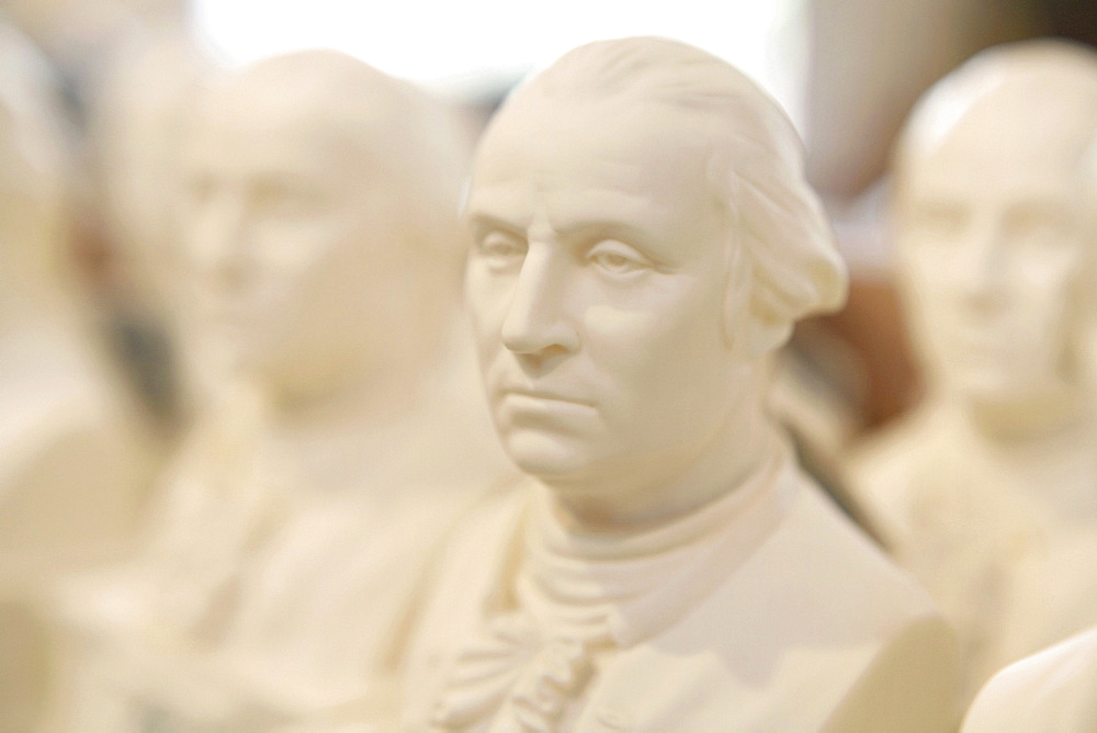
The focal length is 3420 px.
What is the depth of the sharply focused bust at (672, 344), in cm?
46.6
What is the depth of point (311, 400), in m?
0.55
